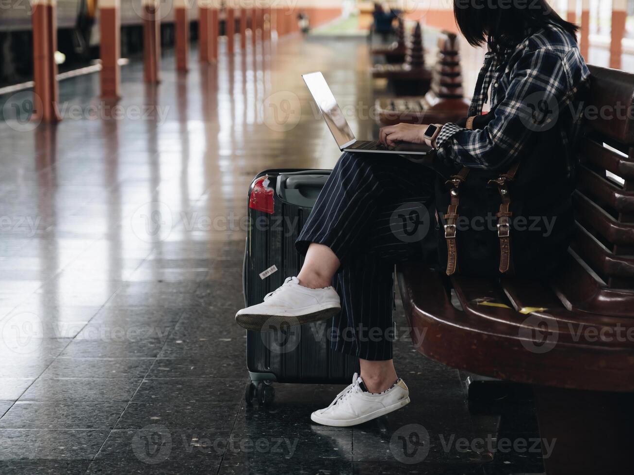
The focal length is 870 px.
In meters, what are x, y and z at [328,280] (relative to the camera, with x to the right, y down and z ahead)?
(0.03, 0.11, 2.31)

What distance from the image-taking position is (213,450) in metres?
2.43

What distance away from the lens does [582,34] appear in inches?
554

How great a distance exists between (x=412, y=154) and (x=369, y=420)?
0.85m

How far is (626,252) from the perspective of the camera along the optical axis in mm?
1893

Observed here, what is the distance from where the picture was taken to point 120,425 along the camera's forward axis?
2.60 metres

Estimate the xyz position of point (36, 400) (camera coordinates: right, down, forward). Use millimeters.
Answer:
(-901, 522, 2790)

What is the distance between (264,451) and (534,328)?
925 millimetres

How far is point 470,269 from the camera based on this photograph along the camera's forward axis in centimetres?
219

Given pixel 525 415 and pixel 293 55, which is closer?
pixel 525 415

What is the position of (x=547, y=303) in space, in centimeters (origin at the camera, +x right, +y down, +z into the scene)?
(53, 15, 201)

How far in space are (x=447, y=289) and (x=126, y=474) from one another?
968mm

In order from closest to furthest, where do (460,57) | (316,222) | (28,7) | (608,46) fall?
(316,222)
(460,57)
(28,7)
(608,46)

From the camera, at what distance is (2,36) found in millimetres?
14281

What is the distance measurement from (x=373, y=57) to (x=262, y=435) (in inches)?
754

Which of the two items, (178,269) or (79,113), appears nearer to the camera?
(178,269)

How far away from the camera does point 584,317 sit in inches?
74.1

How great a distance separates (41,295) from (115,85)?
30.8ft

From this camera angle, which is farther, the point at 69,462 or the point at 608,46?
the point at 608,46

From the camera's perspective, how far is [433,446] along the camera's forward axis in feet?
8.10

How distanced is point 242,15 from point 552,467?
30523 millimetres

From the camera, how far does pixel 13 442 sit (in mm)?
2474

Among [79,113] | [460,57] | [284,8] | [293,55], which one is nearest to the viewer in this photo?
[460,57]
